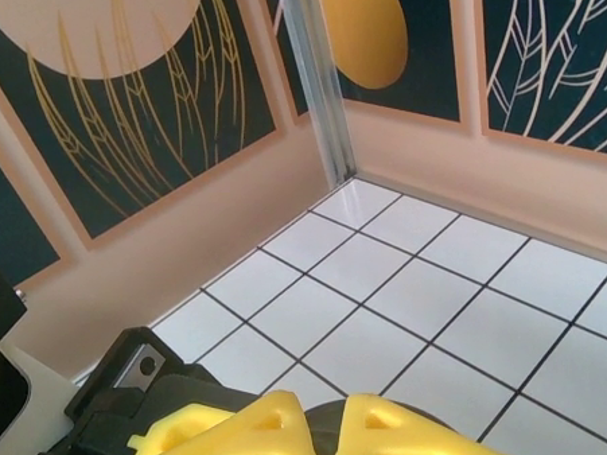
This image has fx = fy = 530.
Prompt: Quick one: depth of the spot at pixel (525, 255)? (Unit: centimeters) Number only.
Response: 61.4

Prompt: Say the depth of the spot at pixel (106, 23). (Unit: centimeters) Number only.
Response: 61.0

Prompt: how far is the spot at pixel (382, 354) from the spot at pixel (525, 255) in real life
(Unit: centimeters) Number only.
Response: 21.2

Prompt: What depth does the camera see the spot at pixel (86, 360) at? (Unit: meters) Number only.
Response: 0.703

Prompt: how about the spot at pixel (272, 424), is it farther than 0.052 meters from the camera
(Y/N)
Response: Y

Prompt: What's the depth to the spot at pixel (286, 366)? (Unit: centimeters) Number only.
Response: 57.3

